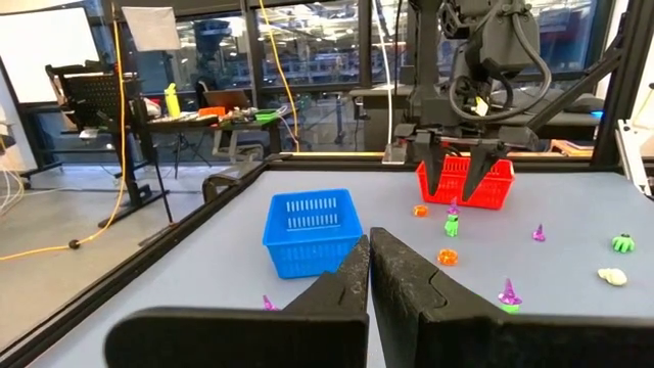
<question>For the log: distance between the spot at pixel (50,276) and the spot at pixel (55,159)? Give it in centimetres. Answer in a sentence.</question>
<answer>From the spot at pixel (50,276) to the spot at pixel (55,159) it is 242.3cm.</answer>
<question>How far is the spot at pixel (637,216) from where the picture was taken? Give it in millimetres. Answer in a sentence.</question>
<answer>Seen from the camera, the spot at pixel (637,216) lies at a depth of 471mm.</answer>
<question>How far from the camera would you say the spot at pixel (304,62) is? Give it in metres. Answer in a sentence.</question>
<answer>The spot at pixel (304,62) is at a depth of 3.123m.</answer>
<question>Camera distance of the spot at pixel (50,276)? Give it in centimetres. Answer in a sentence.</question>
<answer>The camera sees the spot at pixel (50,276) at a depth of 190.1cm.</answer>
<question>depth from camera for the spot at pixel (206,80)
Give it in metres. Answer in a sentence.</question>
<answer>The estimated depth of the spot at pixel (206,80) from the camera is 3.309m.</answer>
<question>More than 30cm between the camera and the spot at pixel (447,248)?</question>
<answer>yes</answer>
